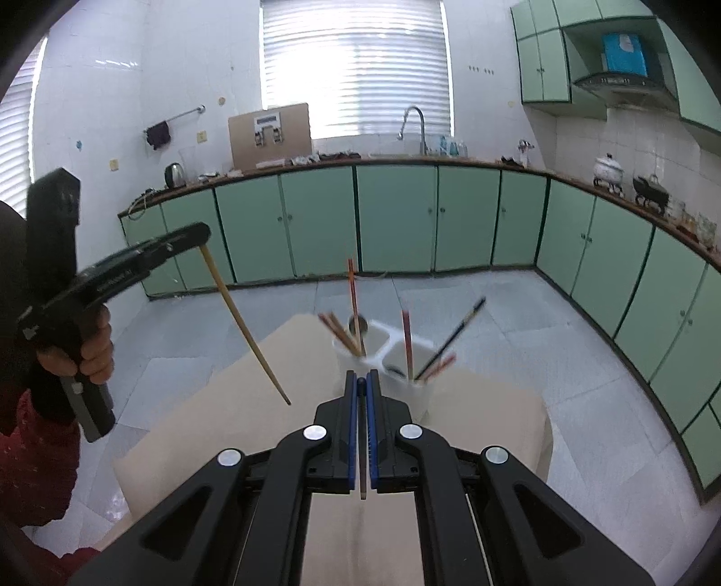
Query: what depth is the white holder at 383,356 at
Tell me briefly.
Result: It's about 1.2 ft away.
Query: what depth is the beige table at 203,424 at
Tell me briefly.
Result: It's about 1.3 ft away.
Query: what depth is point 420,155 at
Tell me briefly.
Result: It's about 5.9 ft away.
Query: what depth is the spoon at 357,326 at
Tell me briefly.
Result: It's about 1.3 ft away.
Query: what depth is point 251,403 at
Tell me briefly.
Result: It's about 1.5 ft away.
Query: what depth is point 408,282 at
Tell me briefly.
Result: It's about 5.8 ft away.
Query: Roughly how far is point 420,317 from the white holder at 383,356 in the actual scene? Tell me briefly.
Result: Around 3.8 ft, point to point.
Query: How far from the camera would you say point 546,147 is? Tell me briefly.
Result: It's about 5.9 ft away.
